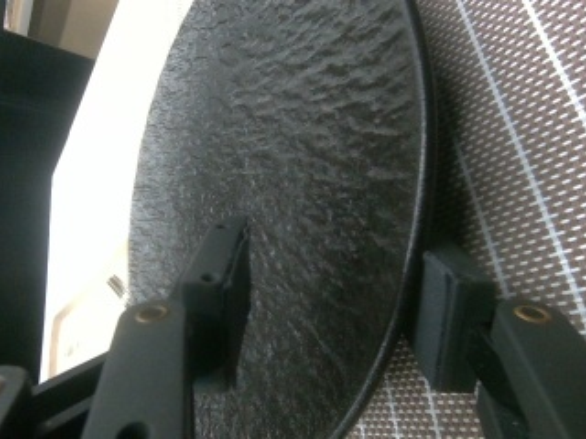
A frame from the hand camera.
Which has more distance from the camera: pixel [41, 90] or pixel [526, 88]? pixel [41, 90]
How far from pixel [114, 57] is pixel [467, 83]? 0.435 m
Point to a plate. [292, 117]
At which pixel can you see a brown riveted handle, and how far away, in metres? I can't spot any brown riveted handle.
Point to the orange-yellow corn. I'd need a view that shows the orange-yellow corn, and this one doesn't.
